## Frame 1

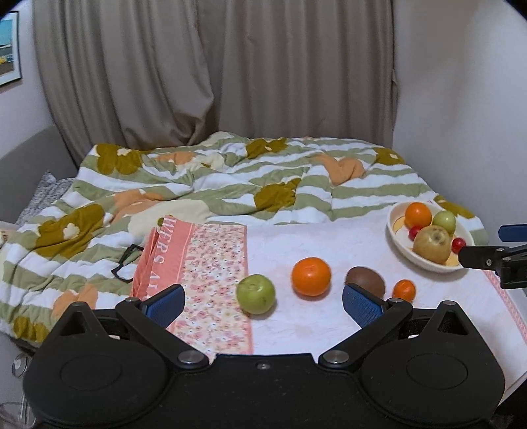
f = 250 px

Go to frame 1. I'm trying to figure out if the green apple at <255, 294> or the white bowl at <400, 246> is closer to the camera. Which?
the green apple
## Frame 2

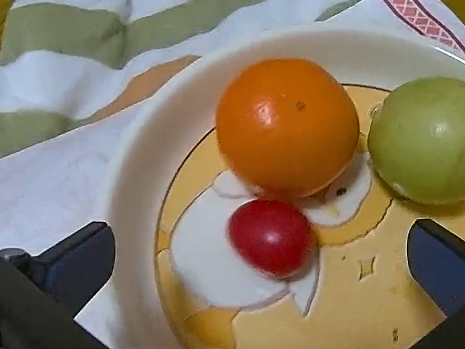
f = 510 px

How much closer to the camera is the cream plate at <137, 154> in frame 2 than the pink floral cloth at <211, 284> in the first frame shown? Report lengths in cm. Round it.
16 centimetres
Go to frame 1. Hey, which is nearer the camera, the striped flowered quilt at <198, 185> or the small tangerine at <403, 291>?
the small tangerine
